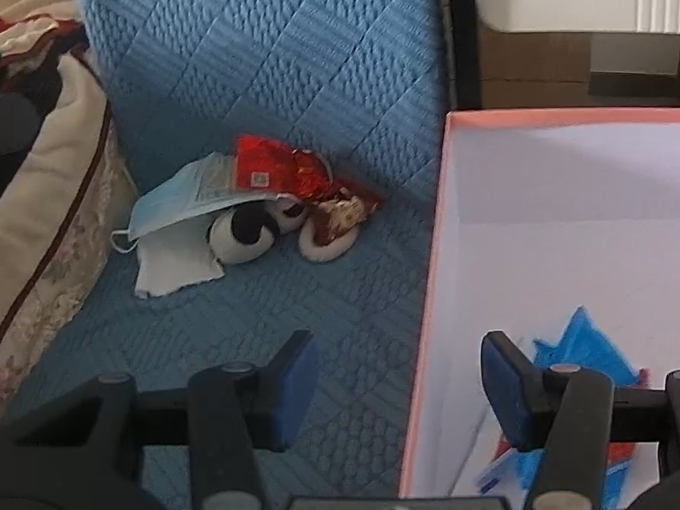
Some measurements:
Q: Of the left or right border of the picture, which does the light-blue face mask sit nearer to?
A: left
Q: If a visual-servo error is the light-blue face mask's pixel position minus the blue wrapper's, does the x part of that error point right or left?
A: left
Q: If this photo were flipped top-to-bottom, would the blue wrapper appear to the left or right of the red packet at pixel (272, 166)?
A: right
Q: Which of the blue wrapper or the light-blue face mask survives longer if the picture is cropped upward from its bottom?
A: the light-blue face mask
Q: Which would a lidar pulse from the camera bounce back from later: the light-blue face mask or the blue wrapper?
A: the light-blue face mask
